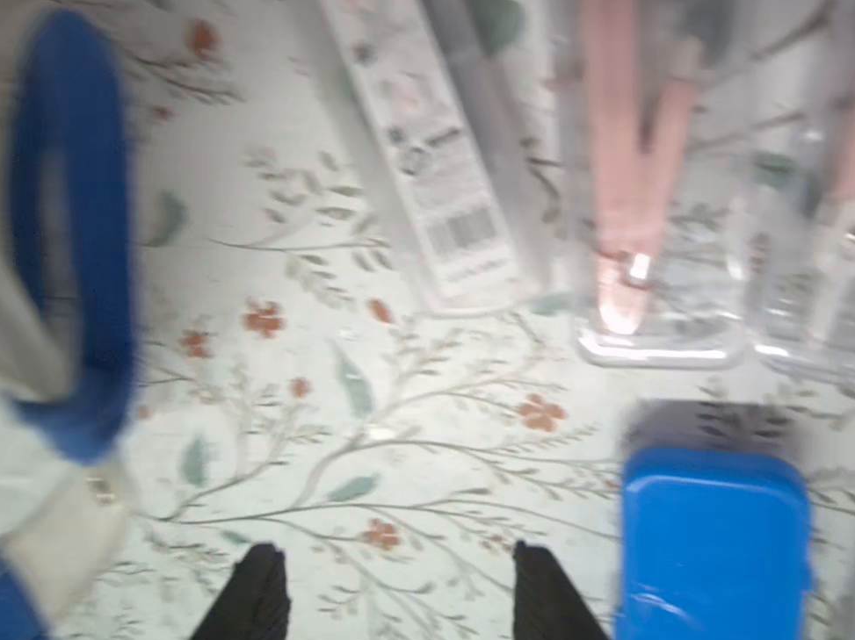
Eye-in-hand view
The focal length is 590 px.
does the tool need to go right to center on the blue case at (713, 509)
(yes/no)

Yes.

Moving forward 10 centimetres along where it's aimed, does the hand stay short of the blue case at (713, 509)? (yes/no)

No.

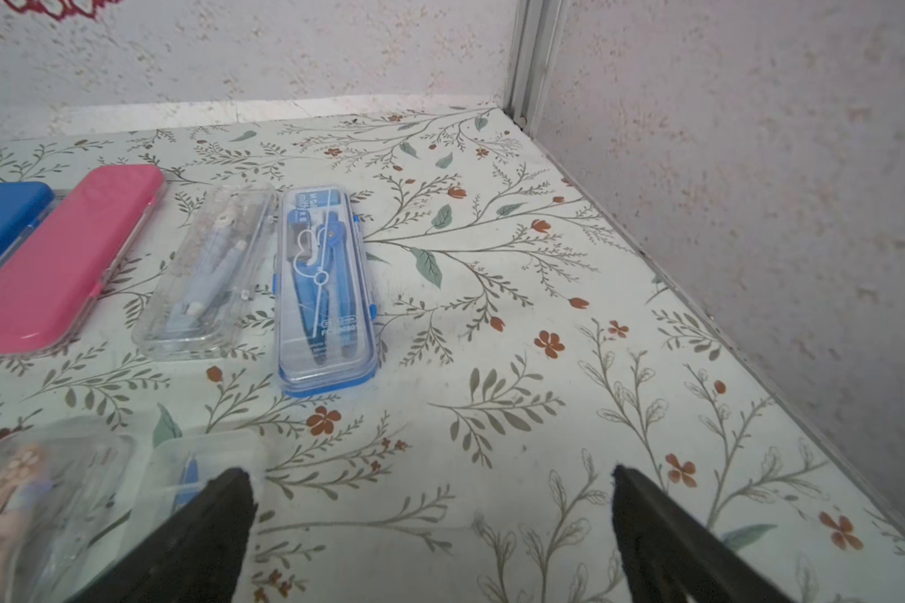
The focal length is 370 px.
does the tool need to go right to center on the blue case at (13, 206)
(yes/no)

No.

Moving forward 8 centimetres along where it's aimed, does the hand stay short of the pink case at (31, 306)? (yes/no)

Yes.

